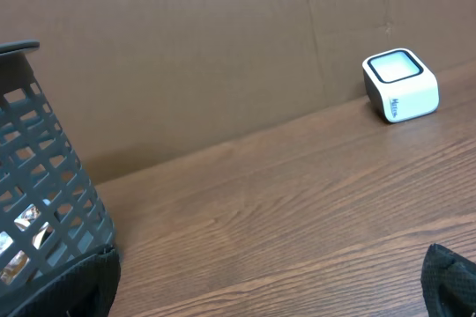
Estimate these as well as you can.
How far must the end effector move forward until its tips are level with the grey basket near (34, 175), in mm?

~174 millimetres

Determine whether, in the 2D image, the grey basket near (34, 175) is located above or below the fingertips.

above

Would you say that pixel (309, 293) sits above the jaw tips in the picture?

no

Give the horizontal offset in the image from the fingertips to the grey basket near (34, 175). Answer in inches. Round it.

9 inches to the left

